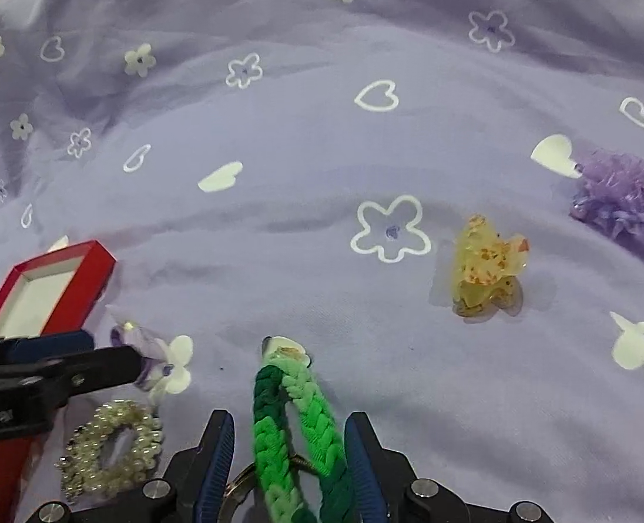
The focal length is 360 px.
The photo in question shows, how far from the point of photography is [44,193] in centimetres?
38.5

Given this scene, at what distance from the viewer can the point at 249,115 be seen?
0.31 m

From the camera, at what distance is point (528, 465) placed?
0.10 metres

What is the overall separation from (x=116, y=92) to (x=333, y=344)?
1.358ft

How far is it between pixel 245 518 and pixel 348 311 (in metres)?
0.10

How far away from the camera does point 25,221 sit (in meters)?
0.39

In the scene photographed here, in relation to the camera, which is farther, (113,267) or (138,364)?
(113,267)

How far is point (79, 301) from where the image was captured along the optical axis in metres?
0.23

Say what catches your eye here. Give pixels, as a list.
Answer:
- green braided band (307, 453)

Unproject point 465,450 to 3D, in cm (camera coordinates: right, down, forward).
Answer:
(5.6, 6.7, 11.3)

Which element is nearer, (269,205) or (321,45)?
(269,205)

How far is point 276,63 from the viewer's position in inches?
12.75

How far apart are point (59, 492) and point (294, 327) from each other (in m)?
0.18

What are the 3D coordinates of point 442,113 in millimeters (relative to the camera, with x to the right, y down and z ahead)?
(91, -113, 246)

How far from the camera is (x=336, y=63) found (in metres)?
0.30

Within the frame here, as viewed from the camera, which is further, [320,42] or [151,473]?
[320,42]

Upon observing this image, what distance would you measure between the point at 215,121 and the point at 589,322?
32.8cm

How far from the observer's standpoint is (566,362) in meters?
0.12
